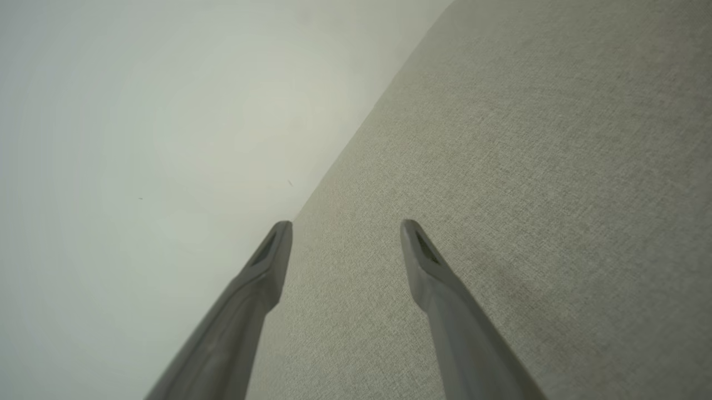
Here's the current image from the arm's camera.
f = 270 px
Work out how much farther point [407, 49] lies from the camera than point [343, 184] does. Use centimetres. A rough figure will do.
=> 18
Which object, point [499, 319] or point [456, 293], has more distance to the camera?
=> point [499, 319]
Give me the depth of point [130, 116]. Use centimetres. A rough figure will do.
=> 46
Estimate the real-world distance between point [456, 293] and point [407, 49]. Use centimetres. A rough figure will do.
=> 54
If I'm looking through this camera, how far away is point [385, 259], in centimetres? A rough figure will do.
=> 21
Does point [232, 269] fall at a range of less than 120cm from the camera? Reply YES or NO.
=> YES
